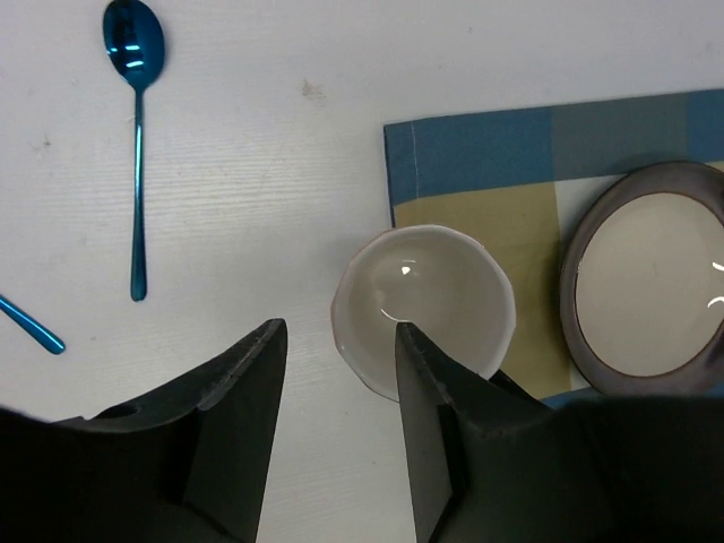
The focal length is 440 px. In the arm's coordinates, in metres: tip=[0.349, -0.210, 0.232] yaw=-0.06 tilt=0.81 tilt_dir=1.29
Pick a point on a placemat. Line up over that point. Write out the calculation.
Placemat: pixel (511, 178)
Spot straight below the gripper: (289, 275)
Error right in the image: about 0.185 m
Error up in the image: about 0.081 m
Image right, in the arm's axes = (cos(yaw), sin(yaw)) = (cos(-0.06), sin(-0.06)) = (0.998, -0.060)
Image up, in the arm's axes = (-sin(yaw), cos(yaw)) = (0.060, 0.998)
Move = error right * image right + error up * image up = 0.185 * (0.998, -0.060) + 0.081 * (0.060, 0.998) = (0.189, 0.070) m
Target = tip + move = (0.349, -0.210) + (0.189, 0.070) = (0.538, -0.140) m
Length of the move = sqrt(0.189^2 + 0.070^2) = 0.202 m
Already lined up (within 0.02 m)? 0.202 >= 0.02, so no
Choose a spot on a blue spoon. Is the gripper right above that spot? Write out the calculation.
Blue spoon: pixel (131, 27)
Spot straight below the gripper: (289, 275)
Error right in the image: about -0.105 m
Error up in the image: about 0.168 m
Image right, in the arm's axes = (cos(yaw), sin(yaw)) = (cos(-0.06), sin(-0.06)) = (0.998, -0.060)
Image up, in the arm's axes = (-sin(yaw), cos(yaw)) = (0.060, 0.998)
Move = error right * image right + error up * image up = -0.105 * (0.998, -0.060) + 0.168 * (0.060, 0.998) = (-0.095, 0.174) m
Target = tip + move = (0.349, -0.210) + (-0.095, 0.174) = (0.254, -0.036) m
Length of the move = sqrt((-0.095)^2 + 0.174^2) = 0.198 m
Lined up (within 0.02 m)? 0.198 >= 0.02, so no
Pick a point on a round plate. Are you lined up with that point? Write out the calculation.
Round plate: pixel (697, 181)
Spot straight below the gripper: (289, 275)
Error right in the image: about 0.351 m
Error up in the image: about 0.081 m
Image right, in the arm's axes = (cos(yaw), sin(yaw)) = (cos(-0.06), sin(-0.06)) = (0.998, -0.060)
Image up, in the arm's axes = (-sin(yaw), cos(yaw)) = (0.060, 0.998)
Move = error right * image right + error up * image up = 0.351 * (0.998, -0.060) + 0.081 * (0.060, 0.998) = (0.355, 0.060) m
Target = tip + move = (0.349, -0.210) + (0.355, 0.060) = (0.704, -0.150) m
Length of the move = sqrt(0.355^2 + 0.060^2) = 0.360 m
Lined up (within 0.02 m)? 0.360 >= 0.02, so no
